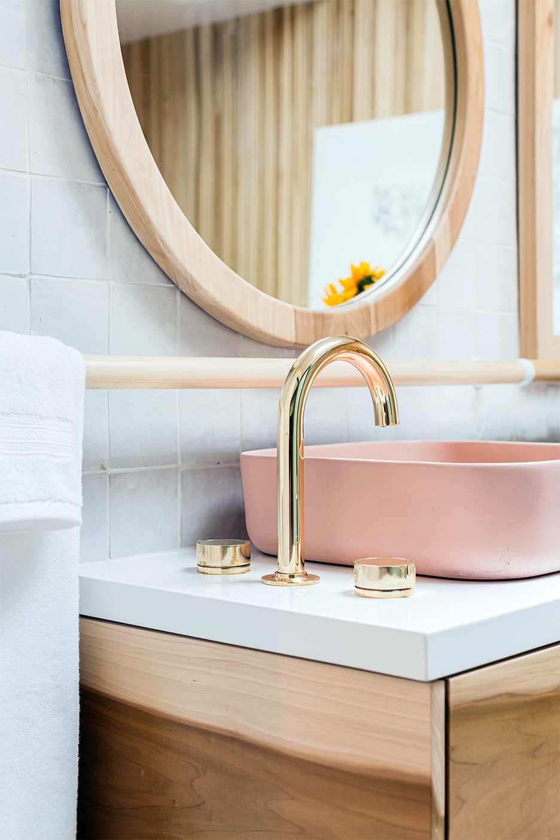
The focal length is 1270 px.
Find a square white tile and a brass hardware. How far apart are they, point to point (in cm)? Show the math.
Square white tile: at (58, 133), depth ≈ 129.0 cm
Brass hardware: at (295, 441), depth ≈ 115.4 cm
Offset in the image plane ≈ 39.2 cm
Depth offset = 129.0 - 115.4 = 13.6 cm
Distance = √(offset in the image plane² + depth offset²) = √(39.2² + 13.6²) = 41.5 cm
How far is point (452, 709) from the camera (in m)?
0.982
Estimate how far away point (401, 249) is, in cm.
162.7
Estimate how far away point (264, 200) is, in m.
1.466
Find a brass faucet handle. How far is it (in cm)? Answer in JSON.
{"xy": [385, 577], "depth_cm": 109.3}
